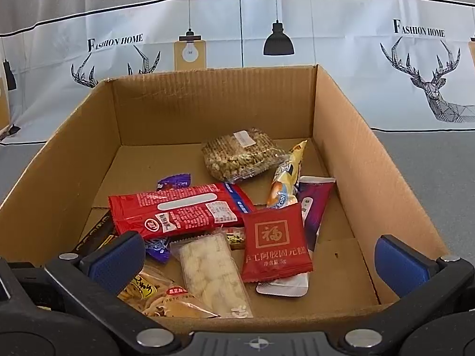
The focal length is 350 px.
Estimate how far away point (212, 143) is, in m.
0.418
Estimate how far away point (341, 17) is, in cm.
63.7
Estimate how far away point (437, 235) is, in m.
0.154
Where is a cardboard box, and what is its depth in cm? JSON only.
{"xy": [138, 131], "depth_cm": 45.9}
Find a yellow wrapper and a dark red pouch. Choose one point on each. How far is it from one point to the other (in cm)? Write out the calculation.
Yellow wrapper: pixel (282, 195), depth ~ 33.8 cm
Dark red pouch: pixel (275, 235), depth ~ 28.7 cm
Offset in the image plane ~ 3.0 cm
Depth offset = 33.8 - 28.7 = 5.1 cm
Distance = sqrt(offset in the image plane**2 + depth offset**2) = sqrt(3.0**2 + 5.1**2) = 5.9 cm
